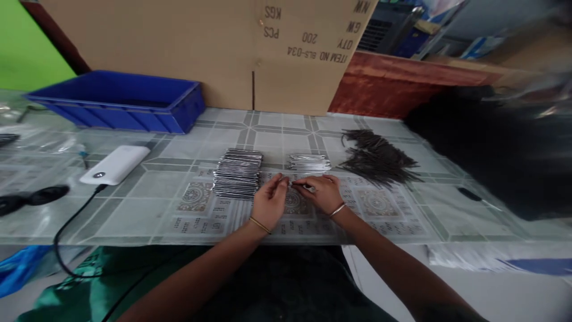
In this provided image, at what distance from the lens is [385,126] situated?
0.717m

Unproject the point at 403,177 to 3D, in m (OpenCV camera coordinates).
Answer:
(0.423, 0.068, 0.484)

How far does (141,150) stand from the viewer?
0.390m

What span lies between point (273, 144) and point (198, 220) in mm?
363

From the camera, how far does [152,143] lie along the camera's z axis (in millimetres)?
446

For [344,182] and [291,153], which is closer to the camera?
[344,182]

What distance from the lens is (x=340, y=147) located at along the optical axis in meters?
0.556

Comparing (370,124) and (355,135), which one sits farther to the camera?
(370,124)

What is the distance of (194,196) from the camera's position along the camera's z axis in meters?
0.348

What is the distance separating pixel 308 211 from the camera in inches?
14.19

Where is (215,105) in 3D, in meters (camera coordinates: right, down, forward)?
(-0.285, -0.337, 0.626)

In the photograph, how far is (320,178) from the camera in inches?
13.02

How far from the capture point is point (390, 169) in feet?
1.617

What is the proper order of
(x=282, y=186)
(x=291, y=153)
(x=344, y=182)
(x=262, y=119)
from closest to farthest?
(x=282, y=186)
(x=344, y=182)
(x=291, y=153)
(x=262, y=119)

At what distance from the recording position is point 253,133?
1.792ft

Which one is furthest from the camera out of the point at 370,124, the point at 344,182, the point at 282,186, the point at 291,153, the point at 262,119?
the point at 370,124

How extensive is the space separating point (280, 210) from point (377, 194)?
338mm

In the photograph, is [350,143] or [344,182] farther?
[350,143]

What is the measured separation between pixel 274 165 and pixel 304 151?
0.136m

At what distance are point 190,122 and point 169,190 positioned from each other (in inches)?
12.89

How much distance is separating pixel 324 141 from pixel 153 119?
0.573 meters

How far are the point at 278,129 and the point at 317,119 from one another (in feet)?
0.734

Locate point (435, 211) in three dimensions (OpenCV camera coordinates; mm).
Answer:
(467, 193, 422)
